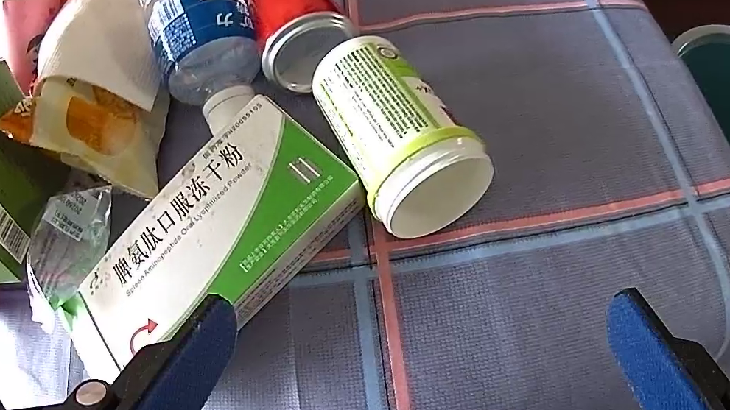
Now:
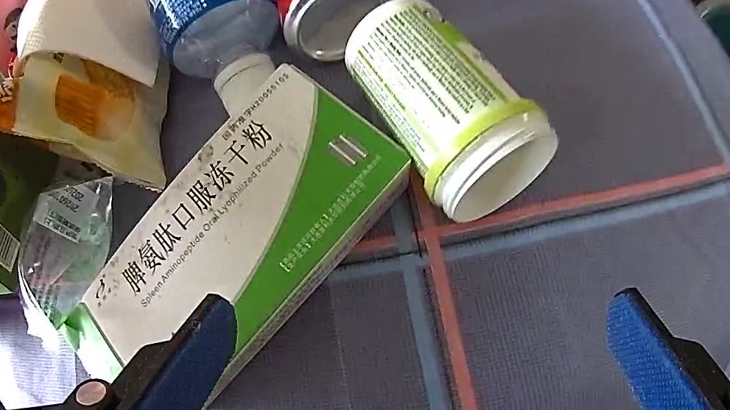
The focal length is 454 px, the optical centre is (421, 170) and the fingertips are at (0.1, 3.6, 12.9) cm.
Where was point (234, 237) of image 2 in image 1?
[205, 240]
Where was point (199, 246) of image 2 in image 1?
[176, 247]
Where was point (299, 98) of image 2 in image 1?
[268, 124]
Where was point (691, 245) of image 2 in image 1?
[639, 267]
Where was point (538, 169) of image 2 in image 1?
[479, 192]
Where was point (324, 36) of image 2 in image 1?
[298, 70]
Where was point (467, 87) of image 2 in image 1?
[404, 116]
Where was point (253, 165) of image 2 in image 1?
[225, 180]
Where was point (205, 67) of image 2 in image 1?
[198, 95]
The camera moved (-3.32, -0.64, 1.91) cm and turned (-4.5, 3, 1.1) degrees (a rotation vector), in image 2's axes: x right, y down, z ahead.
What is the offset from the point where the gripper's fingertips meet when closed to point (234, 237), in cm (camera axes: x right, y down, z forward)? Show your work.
Match in image 1: (205, 240)
Lens distortion: too large to triangulate
Depth by eye ~ 15.8 cm
Right of the camera ~ -7.0 cm
Down from the camera ~ 2.5 cm
From the fingertips = (right, down, depth) - fingertips = (-7.0, 2.5, 15.8) - (0.1, 3.6, 12.9) = (-7.1, -1.1, 2.9) cm
Would the fingertips close on that exact spot? no
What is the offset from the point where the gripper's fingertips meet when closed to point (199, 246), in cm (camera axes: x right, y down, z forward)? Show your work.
Match in image 1: (176, 247)
Lens distortion: too large to triangulate
Depth by eye ~ 15.6 cm
Right of the camera ~ -8.5 cm
Down from the camera ~ 2.9 cm
From the fingertips = (right, down, depth) - fingertips = (-8.5, 2.9, 15.6) - (0.1, 3.6, 12.9) = (-8.6, -0.7, 2.7) cm
Would the fingertips close on that exact spot? no
